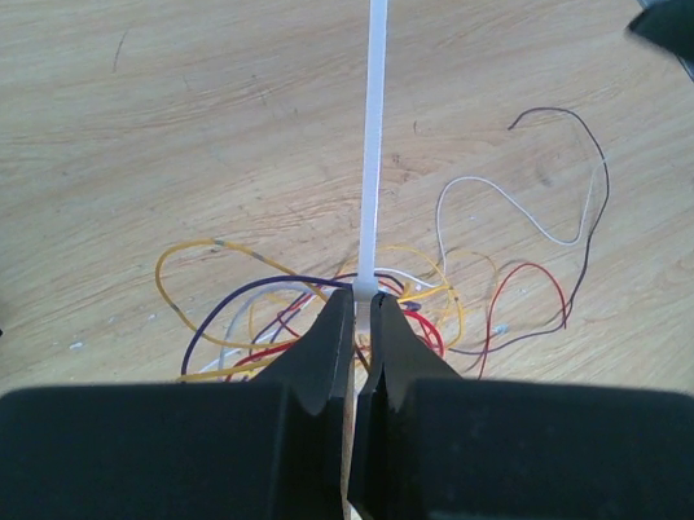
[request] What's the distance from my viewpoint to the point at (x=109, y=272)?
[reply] About 38.0 cm from the camera.
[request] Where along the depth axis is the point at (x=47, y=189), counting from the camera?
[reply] Somewhere near 38.4 cm.
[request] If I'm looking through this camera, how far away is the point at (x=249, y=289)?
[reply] The depth is 40.5 cm.
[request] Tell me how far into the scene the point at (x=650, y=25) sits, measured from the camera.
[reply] Maybe 17.8 cm.
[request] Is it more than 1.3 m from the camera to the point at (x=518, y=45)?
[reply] No.
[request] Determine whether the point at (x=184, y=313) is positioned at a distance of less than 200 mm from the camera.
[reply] No.
